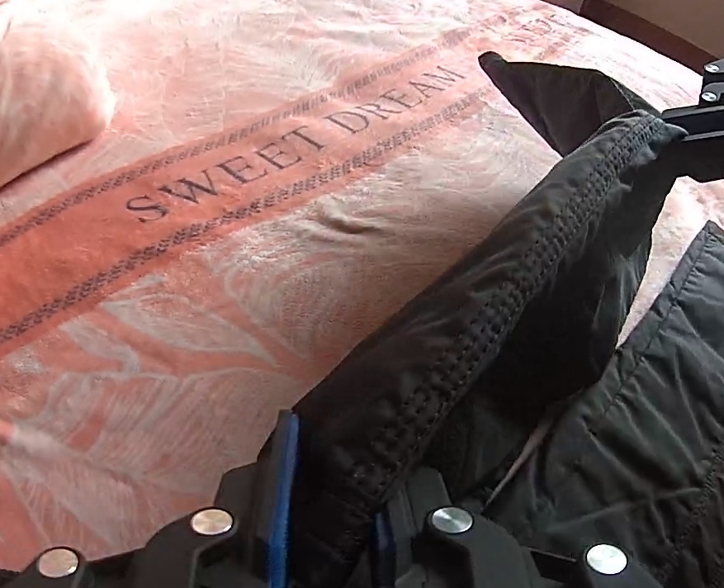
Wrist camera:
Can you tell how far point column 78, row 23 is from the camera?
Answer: It's roughly 66.4 centimeters from the lens.
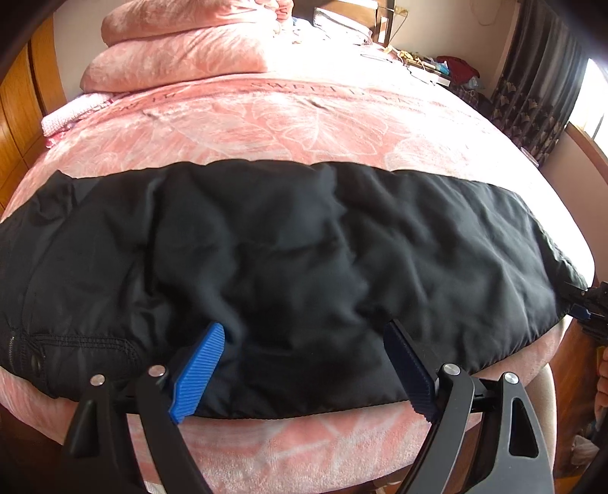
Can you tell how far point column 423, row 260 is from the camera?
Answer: It's roughly 15.4 centimeters from the lens.
